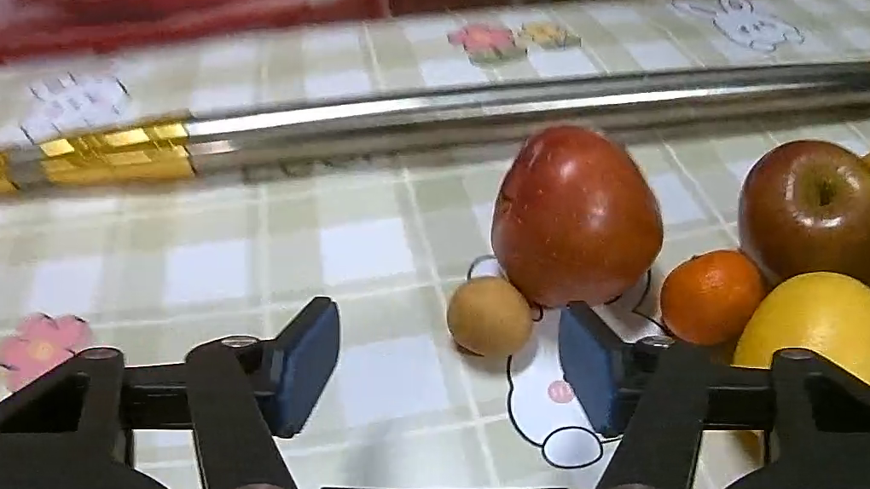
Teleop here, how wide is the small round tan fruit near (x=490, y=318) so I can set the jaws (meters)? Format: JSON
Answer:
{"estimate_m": 0.029}
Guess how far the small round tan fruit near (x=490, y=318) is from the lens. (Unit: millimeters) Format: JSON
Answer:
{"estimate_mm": 196}
